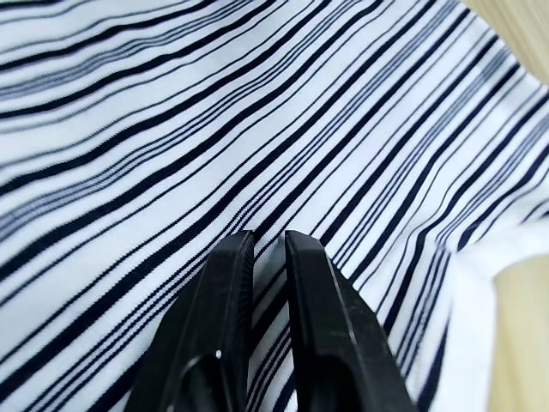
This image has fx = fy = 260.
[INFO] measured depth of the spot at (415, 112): 5.6 inches.
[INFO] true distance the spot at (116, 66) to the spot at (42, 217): 2.8 inches.
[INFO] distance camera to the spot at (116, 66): 4.3 inches.
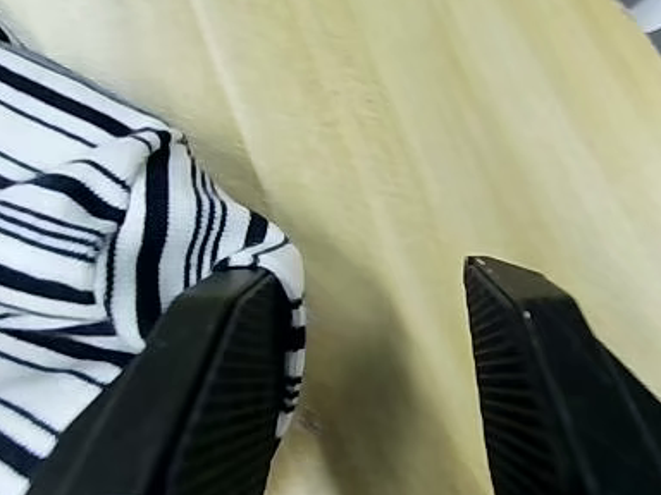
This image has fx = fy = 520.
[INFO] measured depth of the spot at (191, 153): 5.0 inches.
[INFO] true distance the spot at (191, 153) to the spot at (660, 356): 4.5 inches.
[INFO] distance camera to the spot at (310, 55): 5.4 inches.
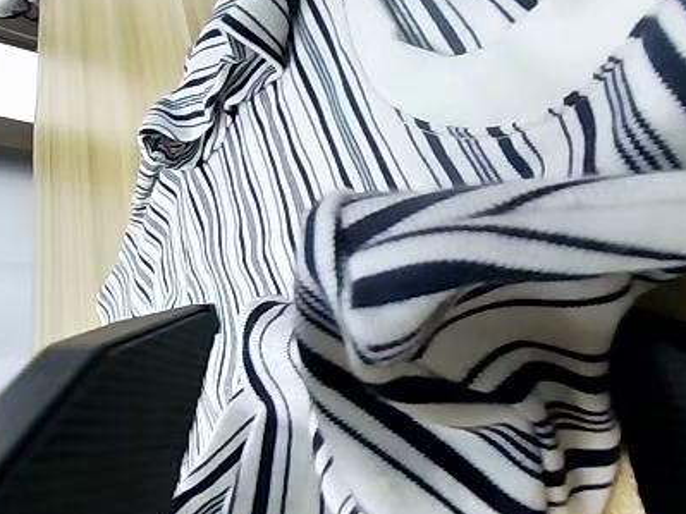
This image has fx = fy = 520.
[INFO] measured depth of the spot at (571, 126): 3.6 inches.
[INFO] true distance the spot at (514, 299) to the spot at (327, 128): 4.2 inches.
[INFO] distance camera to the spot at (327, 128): 6.5 inches.
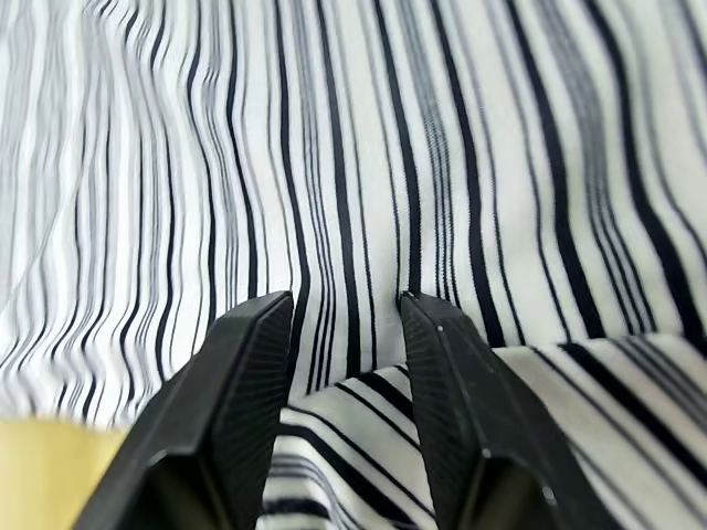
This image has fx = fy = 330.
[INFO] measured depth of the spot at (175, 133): 5.3 inches.
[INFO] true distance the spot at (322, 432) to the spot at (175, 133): 5.0 inches.
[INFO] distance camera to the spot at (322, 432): 3.7 inches.
